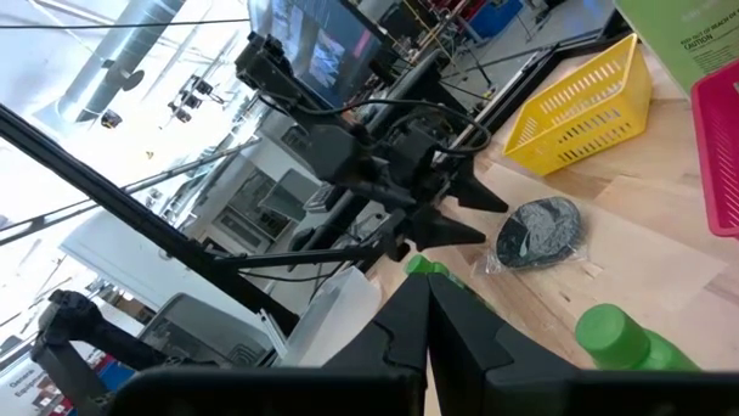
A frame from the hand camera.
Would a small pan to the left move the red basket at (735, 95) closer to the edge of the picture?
Yes
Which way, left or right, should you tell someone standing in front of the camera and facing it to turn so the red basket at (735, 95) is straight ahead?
Left
